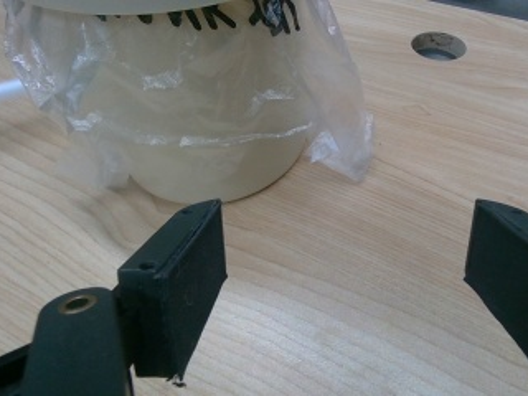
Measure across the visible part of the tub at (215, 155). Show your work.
True size ≈ 16.1 cm
Edge pixels: (35, 102), (363, 102)
Size in pixels = 363 - 35 = 328 px
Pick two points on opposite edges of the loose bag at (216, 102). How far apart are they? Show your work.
True size ≈ 16.1 cm
Edge pixels: (35, 102), (363, 102)
Size in pixels = 363 - 35 = 328 px
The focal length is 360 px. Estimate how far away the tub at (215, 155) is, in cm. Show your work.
Distance from the camera = focal length * true size / size in pixels = 360 * 16.1 / 328 = 17.7 cm
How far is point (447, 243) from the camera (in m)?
0.202
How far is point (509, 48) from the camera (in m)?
0.323
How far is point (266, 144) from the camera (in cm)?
19.7
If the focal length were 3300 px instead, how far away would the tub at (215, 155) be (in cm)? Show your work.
Distance from the camera = focal length * true size / size in pixels = 3300 * 16.1 / 328 = 162.0 cm
